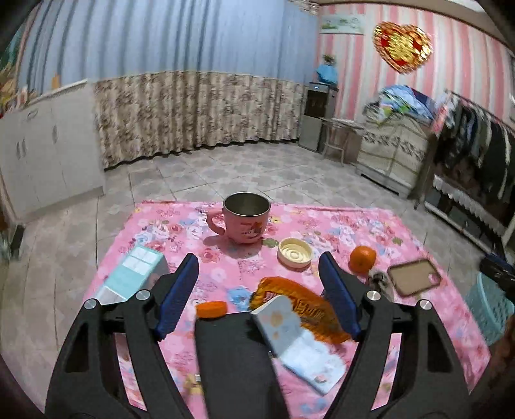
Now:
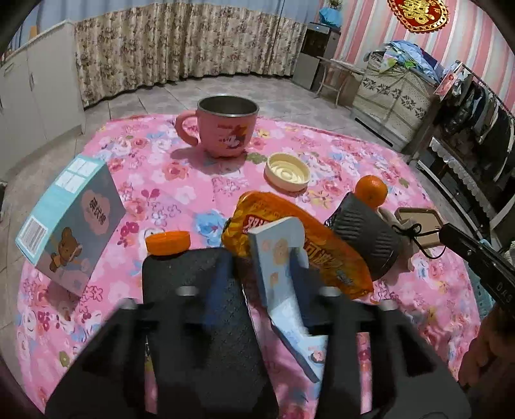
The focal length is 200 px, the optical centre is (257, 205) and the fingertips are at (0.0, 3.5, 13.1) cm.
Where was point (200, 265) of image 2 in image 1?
[235, 324]
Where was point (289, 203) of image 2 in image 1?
[291, 281]
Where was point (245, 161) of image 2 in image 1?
[262, 246]
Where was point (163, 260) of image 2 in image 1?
[208, 321]
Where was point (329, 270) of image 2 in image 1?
[325, 323]
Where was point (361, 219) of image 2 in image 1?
[339, 291]
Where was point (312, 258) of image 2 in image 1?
[312, 315]
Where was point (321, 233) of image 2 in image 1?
[316, 299]
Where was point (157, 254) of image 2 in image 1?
[204, 317]
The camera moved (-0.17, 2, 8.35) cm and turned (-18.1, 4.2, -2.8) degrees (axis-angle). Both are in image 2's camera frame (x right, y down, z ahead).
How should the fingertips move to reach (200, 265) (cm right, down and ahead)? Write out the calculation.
Same point in image 1: (235, 324)
Lens distortion: noticeable, but triangulation still works here
Without the rotation = (235, 324) rotated by (18.1, -4.2, 2.8) degrees = (220, 249)
Parallax in x = 220 - 200 = 20 px
Pixels from centre = 220 - 257 = -37 px
Depth = (focal length * move right - pixels from centre * move ahead) / parallax = (200 * (-0.17) - (-37) * 8.35) / 20 = (-34 - (-308.95)) / 20 = 274.95 / 20 = 13.7 cm
Right of the camera ≈ -4.2 cm
Down from the camera ≈ 4.5 cm
From the fingertips = (right, down, depth) - fingertips = (-4.2, 4.5, 13.7) - (0.0, 3.5, 13.1) = (-4.2, 1.0, 0.6) cm
Would the fingertips close on that exact spot? maybe
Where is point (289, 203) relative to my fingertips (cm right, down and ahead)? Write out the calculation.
Same point in image 1: (291, 281)
Lens distortion: too large to triangulate
Depth by eye ≈ 14.5 cm
Right of the camera = (x - centre x) * depth / focal length = (289 - 257) * 14.5 / 200 = 2.3 cm
Down from the camera = (y - centre y) * depth / focal length = (203 - 205) * 14.5 / 200 = -0.1 cm
From the fingertips = (right, down, depth) - fingertips = (2.3, -0.1, 14.5) - (0.0, 3.5, 13.1) = (2.3, -3.6, 1.4) cm
Would the fingertips close on that exact spot? no
